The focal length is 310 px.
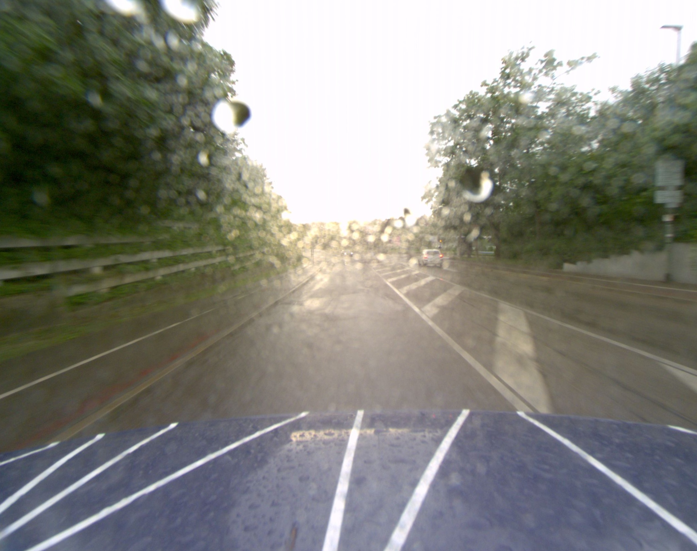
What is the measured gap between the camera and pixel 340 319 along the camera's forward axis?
7.69 m

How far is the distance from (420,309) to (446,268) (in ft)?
55.3

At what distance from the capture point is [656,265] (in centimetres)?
1061

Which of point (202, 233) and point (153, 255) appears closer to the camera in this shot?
point (153, 255)

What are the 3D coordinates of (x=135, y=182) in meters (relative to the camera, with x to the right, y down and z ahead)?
(-6.80, -2.99, 10.11)

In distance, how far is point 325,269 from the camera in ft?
91.9

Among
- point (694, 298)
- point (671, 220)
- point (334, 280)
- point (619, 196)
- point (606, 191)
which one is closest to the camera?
point (694, 298)

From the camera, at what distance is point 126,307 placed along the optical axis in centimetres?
910

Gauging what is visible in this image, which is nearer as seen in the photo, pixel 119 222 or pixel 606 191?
pixel 119 222

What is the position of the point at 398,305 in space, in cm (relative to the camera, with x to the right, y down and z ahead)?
(155, 90, 945)

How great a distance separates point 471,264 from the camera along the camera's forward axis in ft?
88.9

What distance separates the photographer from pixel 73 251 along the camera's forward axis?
26.6 feet

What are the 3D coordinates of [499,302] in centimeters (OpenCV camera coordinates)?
(462, 80, 937)

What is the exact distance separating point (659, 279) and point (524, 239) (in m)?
17.2

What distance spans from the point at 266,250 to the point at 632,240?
21.8 m

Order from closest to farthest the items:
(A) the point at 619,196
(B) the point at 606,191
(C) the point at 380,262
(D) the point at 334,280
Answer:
(A) the point at 619,196 → (B) the point at 606,191 → (D) the point at 334,280 → (C) the point at 380,262

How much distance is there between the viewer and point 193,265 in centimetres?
1318

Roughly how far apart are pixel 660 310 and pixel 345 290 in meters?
9.69

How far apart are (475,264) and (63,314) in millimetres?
26426

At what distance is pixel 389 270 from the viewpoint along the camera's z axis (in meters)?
25.4

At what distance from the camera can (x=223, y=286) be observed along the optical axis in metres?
14.9

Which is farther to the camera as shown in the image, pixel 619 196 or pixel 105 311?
pixel 619 196

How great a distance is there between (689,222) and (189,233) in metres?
18.4
